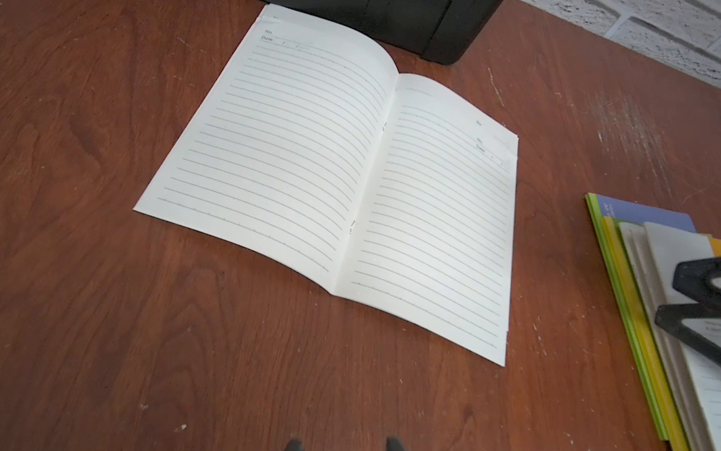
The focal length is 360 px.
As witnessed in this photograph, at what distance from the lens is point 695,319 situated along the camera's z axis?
28.4 centimetres

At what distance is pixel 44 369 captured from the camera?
0.17 m

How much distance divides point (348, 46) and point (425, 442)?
30.9 centimetres

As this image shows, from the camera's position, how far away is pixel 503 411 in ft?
0.81

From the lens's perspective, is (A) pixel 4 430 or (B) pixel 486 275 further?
(B) pixel 486 275

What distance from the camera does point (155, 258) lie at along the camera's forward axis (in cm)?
21.3

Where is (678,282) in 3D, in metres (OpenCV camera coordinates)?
(0.179, 0.031, 0.207)

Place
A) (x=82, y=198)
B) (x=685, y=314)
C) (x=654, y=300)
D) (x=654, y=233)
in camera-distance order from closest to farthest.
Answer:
1. (x=82, y=198)
2. (x=685, y=314)
3. (x=654, y=300)
4. (x=654, y=233)

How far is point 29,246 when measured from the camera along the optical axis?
0.19 m

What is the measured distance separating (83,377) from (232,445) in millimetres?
84

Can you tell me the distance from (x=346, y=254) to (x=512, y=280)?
146 mm

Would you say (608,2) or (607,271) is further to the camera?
(608,2)

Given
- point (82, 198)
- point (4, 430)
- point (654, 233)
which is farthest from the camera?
point (654, 233)

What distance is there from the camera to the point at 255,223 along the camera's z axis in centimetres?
24.1

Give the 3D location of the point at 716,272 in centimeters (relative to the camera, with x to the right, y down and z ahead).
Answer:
(20.0, 2.5, 20.7)

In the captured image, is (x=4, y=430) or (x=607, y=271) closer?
(x=4, y=430)

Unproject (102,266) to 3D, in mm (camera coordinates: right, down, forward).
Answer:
(-150, 22, 201)

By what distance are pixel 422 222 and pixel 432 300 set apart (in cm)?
5.9

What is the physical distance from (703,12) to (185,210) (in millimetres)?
764

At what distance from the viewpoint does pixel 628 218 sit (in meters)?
0.39

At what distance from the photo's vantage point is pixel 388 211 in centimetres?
28.3

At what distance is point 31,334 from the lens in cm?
17.5

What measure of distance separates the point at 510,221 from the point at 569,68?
284 mm
